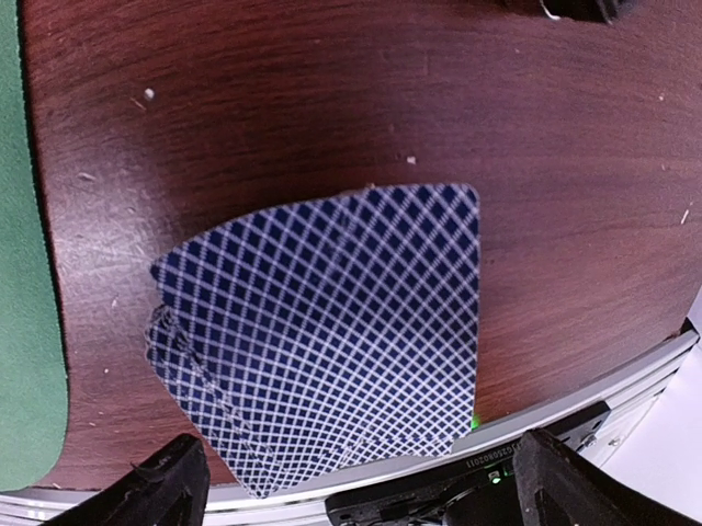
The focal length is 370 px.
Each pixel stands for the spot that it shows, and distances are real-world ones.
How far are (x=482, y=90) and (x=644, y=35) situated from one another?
0.067 metres

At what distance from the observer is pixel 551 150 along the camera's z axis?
0.305 ft

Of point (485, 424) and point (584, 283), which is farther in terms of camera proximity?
point (485, 424)

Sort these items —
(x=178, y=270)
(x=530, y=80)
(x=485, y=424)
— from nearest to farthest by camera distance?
1. (x=178, y=270)
2. (x=530, y=80)
3. (x=485, y=424)

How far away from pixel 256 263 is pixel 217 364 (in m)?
0.027

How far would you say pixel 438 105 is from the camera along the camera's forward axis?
80 mm

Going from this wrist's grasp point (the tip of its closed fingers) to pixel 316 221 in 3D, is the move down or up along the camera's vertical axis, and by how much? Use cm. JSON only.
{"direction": "up", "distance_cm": 6.1}

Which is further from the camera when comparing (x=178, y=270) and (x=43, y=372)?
(x=43, y=372)

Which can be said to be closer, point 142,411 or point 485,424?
point 142,411

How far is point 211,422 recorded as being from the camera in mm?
84

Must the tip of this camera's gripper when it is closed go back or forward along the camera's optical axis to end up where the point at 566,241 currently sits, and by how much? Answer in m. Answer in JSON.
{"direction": "forward", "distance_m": 0.022}

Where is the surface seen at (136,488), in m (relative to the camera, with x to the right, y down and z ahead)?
(-0.048, 0.050, 0.061)

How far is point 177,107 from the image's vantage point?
67 mm

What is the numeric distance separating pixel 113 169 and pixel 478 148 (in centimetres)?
8.8

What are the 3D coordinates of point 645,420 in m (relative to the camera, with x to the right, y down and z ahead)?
(0.295, 0.164, 0.275)

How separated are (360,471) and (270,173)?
0.514 feet

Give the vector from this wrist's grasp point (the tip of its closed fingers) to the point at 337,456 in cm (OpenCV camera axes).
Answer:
(-0.8, 0.7, 1.4)

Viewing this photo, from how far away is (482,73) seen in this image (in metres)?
0.077

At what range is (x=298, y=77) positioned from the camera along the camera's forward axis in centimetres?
7.0

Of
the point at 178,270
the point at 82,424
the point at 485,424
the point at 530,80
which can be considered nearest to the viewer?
the point at 178,270

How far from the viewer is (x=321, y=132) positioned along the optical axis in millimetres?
78

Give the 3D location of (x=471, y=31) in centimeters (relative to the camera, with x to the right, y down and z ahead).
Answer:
(2.6, -5.2, 7.1)

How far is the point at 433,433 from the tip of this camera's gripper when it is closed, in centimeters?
2.5

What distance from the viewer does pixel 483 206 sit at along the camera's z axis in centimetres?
9.8

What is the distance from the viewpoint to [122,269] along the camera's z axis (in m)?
0.083

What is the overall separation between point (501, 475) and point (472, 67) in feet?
0.680

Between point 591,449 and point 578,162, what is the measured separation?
298 millimetres
